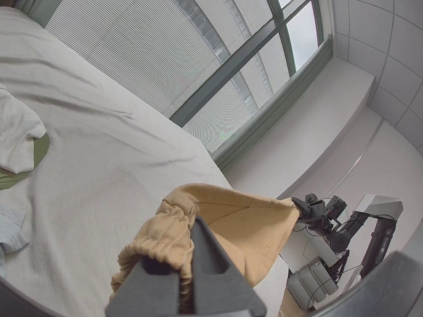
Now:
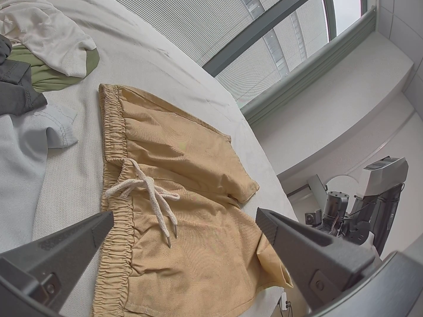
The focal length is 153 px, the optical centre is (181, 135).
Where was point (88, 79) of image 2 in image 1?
[37, 170]
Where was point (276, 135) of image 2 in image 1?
[250, 175]
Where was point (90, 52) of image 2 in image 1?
[38, 140]
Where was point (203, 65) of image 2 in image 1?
[172, 115]
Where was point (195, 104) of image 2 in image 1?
[155, 170]
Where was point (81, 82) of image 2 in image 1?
[29, 176]
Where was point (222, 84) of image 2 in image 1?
[191, 132]
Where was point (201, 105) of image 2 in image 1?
[161, 169]
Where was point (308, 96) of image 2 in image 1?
[275, 132]
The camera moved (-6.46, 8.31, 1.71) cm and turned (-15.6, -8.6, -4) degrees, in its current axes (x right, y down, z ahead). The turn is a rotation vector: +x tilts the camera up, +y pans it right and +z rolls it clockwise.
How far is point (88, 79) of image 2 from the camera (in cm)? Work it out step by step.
Same point in image 1: (37, 170)
Lens distortion: too large to triangulate
Depth ≈ 23.4 cm
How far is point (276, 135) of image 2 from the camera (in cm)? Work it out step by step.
Same point in image 1: (250, 175)
Lens distortion: too large to triangulate
Depth ≈ 182.7 cm
